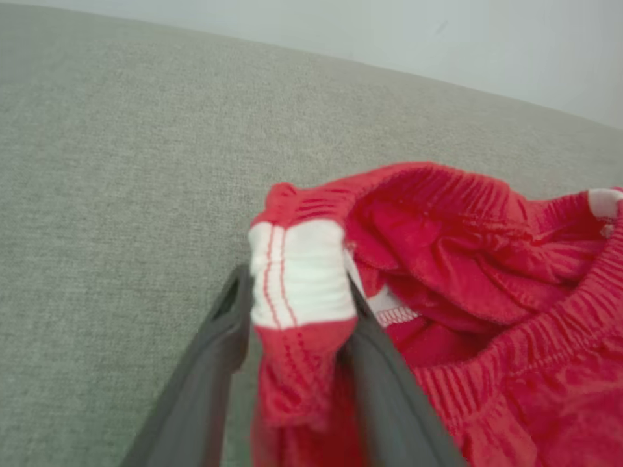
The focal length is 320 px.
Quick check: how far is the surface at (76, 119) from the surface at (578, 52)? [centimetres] 71.6 cm
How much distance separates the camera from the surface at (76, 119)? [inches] 5.9 in
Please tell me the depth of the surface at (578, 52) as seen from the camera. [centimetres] 52.9 cm
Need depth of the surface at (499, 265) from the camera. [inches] 5.1 in
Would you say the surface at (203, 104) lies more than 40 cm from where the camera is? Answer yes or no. No
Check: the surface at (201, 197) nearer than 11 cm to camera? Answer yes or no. No
